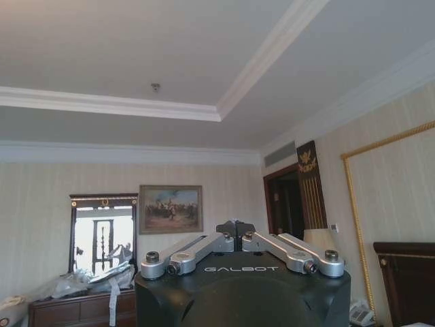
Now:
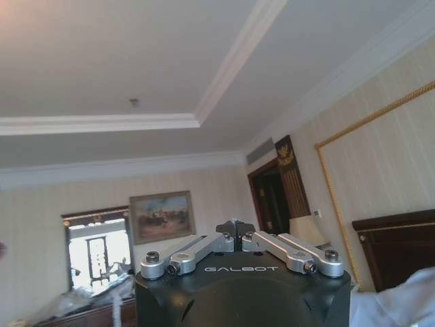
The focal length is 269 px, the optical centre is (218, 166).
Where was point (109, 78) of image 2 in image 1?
[132, 59]
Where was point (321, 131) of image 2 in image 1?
[351, 141]
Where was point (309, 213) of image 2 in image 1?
[326, 226]
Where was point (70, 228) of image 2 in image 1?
[77, 209]
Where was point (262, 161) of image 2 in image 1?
[280, 165]
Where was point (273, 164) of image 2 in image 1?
[292, 169]
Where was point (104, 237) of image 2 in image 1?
[111, 220]
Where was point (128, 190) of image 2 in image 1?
[139, 178]
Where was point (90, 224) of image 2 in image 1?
[98, 207]
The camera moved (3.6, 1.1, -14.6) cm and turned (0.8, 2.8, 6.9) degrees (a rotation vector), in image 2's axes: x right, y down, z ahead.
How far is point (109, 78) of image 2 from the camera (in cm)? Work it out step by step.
Match in image 1: (132, 59)
Lens distortion: small
Corrected for the turn = (132, 59) rotated by (-0.8, -2.8, -6.9) degrees = (106, 73)
Disparity in y = 73 − 78 = -5 px, too small to triangulate
Estimated depth ≈ 205.6 cm
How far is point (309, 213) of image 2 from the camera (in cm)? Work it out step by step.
Match in image 1: (326, 226)
Lens distortion: small
Corrected for the turn = (326, 226) rotated by (-0.8, -2.8, -6.9) degrees = (318, 216)
Disparity in x = 318 − 309 = 9 px, too small to triangulate
Estimated depth ≈ 296.7 cm
